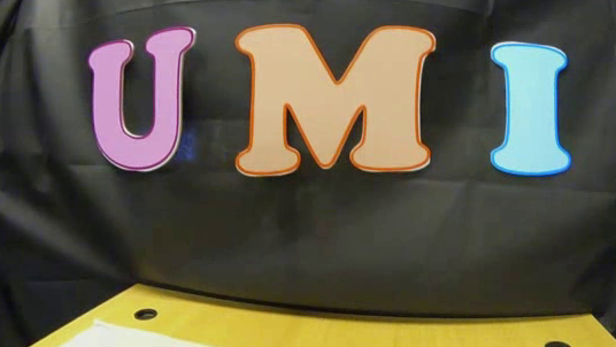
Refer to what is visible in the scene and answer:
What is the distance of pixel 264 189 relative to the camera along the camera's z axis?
2.217ft

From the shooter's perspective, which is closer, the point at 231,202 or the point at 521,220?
the point at 521,220

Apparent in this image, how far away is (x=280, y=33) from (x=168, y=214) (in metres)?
0.449

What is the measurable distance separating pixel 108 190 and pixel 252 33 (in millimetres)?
474

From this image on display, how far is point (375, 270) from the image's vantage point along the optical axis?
2.103ft

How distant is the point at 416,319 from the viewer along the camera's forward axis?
63.3cm

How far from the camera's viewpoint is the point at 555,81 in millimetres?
554

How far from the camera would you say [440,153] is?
0.605m

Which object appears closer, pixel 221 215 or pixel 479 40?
pixel 479 40

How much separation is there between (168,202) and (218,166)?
5.86 inches

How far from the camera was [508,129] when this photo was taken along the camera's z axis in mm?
576

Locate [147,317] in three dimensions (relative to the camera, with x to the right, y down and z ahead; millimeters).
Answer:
(-353, 314, 660)

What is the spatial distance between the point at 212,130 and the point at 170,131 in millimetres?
88

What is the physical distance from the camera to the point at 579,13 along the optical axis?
0.542 m

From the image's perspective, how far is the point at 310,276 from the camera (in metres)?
0.675

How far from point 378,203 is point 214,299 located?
0.441 m

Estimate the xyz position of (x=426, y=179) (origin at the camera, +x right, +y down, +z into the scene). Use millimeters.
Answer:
(205, 11, 613)

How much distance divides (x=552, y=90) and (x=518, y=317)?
0.518m

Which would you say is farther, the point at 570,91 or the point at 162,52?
the point at 162,52

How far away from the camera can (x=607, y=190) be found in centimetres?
52.7

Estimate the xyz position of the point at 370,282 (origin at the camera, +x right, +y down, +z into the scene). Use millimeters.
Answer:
(110, 228, 647)
